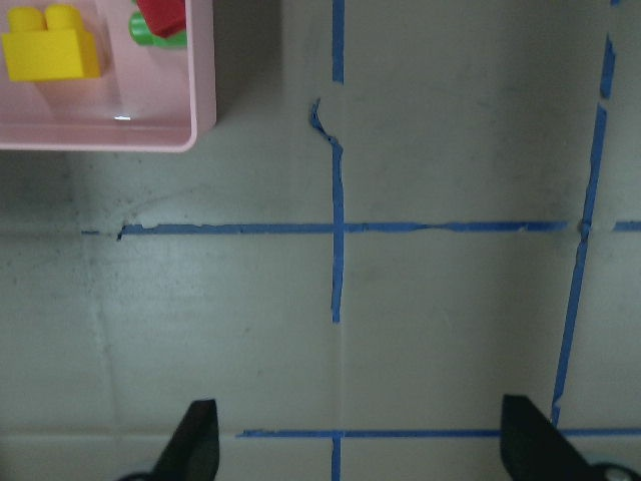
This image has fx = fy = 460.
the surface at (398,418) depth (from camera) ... 51 cm
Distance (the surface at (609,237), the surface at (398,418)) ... 29 cm
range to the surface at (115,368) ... 49 cm
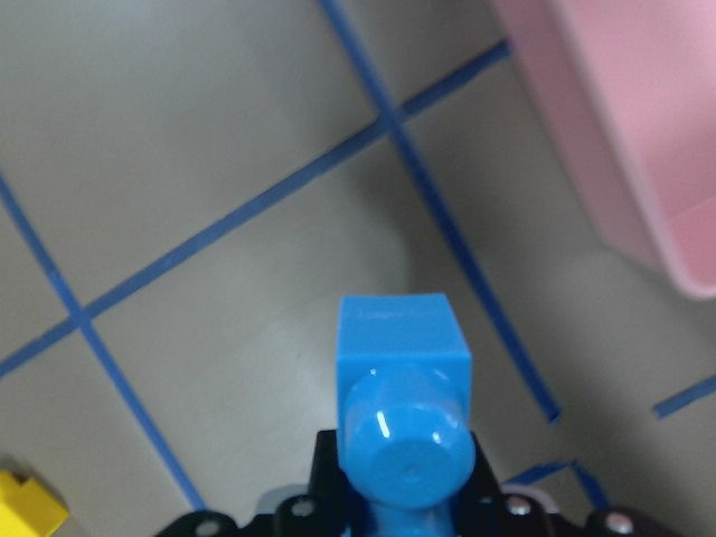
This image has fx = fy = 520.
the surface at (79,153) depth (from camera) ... 34 cm
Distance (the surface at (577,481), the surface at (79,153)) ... 39 cm
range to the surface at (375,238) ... 33 cm
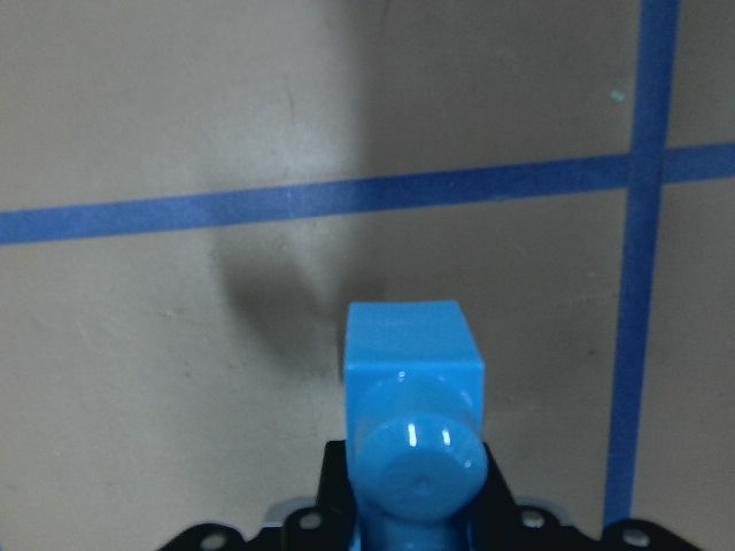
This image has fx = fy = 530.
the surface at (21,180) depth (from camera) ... 17 cm
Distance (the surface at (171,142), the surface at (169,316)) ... 6 cm
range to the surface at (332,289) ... 18 cm
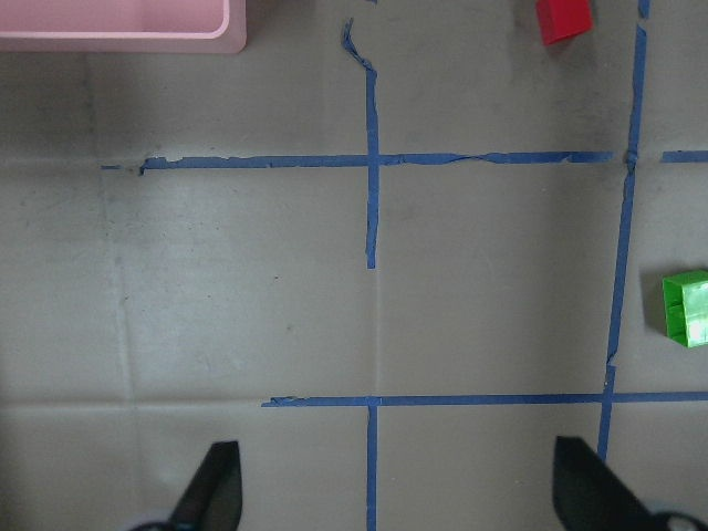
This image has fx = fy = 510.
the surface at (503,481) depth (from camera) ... 54 cm
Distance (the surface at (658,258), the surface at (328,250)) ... 32 cm
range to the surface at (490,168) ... 47 cm
